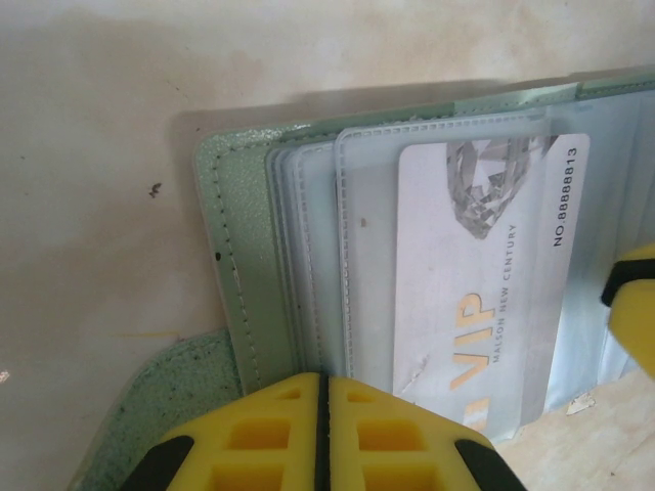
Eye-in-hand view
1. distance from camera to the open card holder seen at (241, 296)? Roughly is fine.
3 inches from the camera.
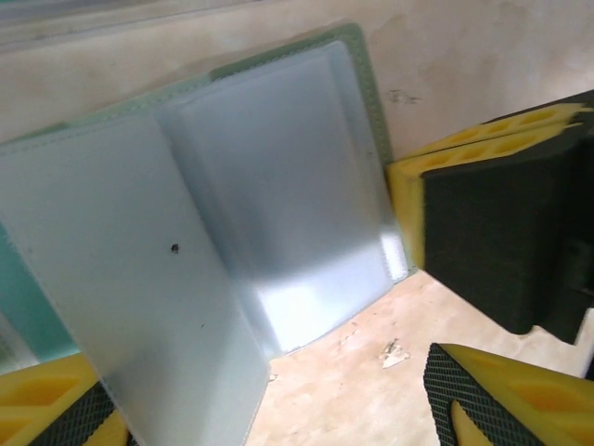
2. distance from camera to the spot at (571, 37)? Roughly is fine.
7 inches from the camera.
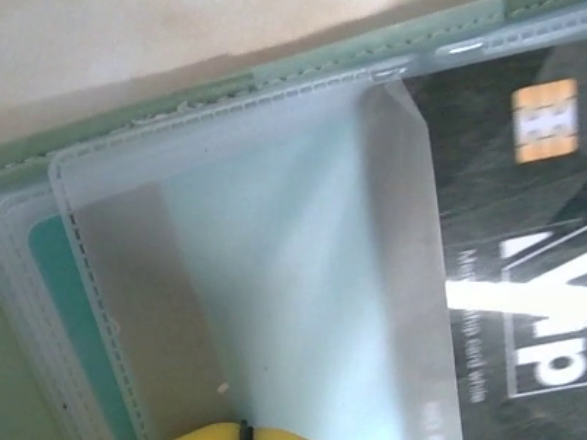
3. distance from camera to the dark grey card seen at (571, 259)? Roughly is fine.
4 inches from the camera.
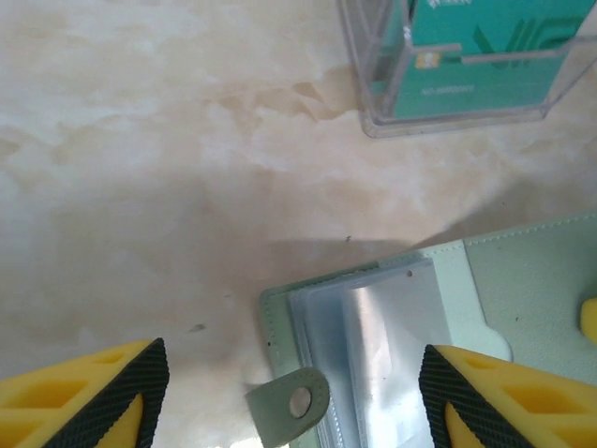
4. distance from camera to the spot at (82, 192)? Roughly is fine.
6 inches from the camera.
